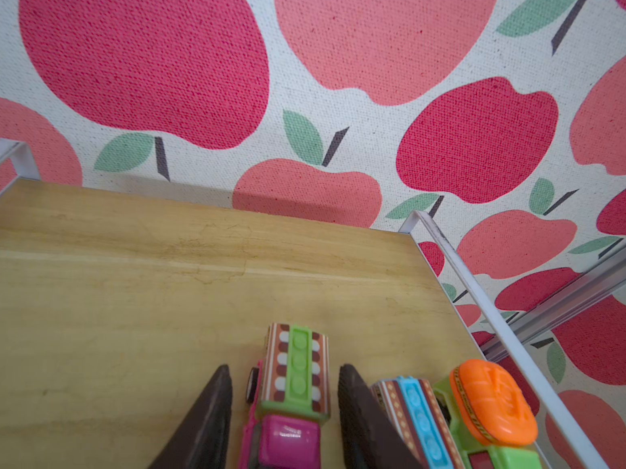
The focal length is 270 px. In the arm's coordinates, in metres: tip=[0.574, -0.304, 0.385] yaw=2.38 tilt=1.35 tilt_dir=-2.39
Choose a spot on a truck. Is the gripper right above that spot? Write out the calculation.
Truck: pixel (296, 374)
Spot straight below the gripper: (282, 380)
Offset right in the picture ≈ 0.006 m
Offset up in the picture ≈ 0.003 m
Picture right, in the arm's axes = (cos(yaw), sin(yaw)) = (cos(2.38), sin(2.38)) = (-0.724, 0.690)
Picture up, in the arm's axes = (-sin(yaw), cos(yaw)) = (-0.690, -0.724)
Move = offset right * picture right + offset up * picture up = 0.006 * (-0.724, 0.690) + 0.003 * (-0.690, -0.724) = (-0.006, 0.002) m
Goal = tip + move = (0.574, -0.304) + (-0.006, 0.002) = (0.568, -0.302) m
Length of the move = sqrt((-0.006)^2 + 0.002^2) = 0.006 m
Lined up (within 0.02 m)? 0.006 < 0.02, so yes
